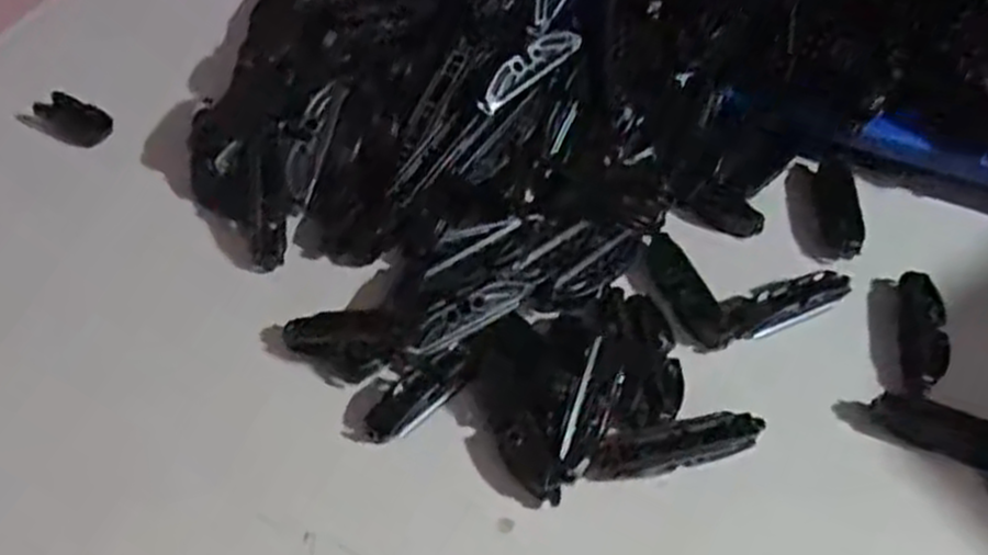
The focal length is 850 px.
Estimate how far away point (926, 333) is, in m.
0.457
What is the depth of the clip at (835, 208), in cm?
51.0
